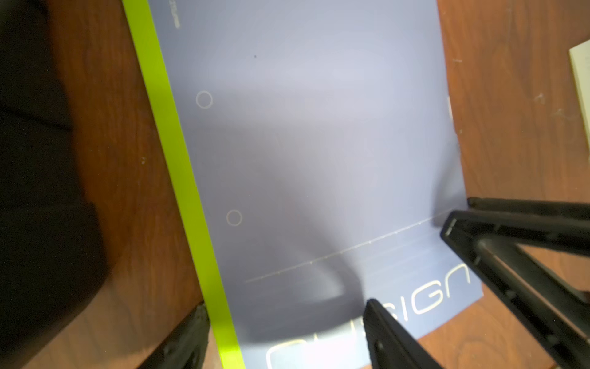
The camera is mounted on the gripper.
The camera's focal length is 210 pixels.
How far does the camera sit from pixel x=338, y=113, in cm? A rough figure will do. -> Depth: 10 centimetres.
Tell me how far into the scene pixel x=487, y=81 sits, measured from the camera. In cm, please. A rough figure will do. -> Approximately 13 centimetres.
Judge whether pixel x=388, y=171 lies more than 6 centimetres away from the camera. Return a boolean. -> true
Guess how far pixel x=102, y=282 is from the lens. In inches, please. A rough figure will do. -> 3 inches or so.
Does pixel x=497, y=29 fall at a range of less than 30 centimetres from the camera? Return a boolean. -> true
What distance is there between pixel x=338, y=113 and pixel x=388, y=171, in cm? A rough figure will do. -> They're about 4 centimetres apart.
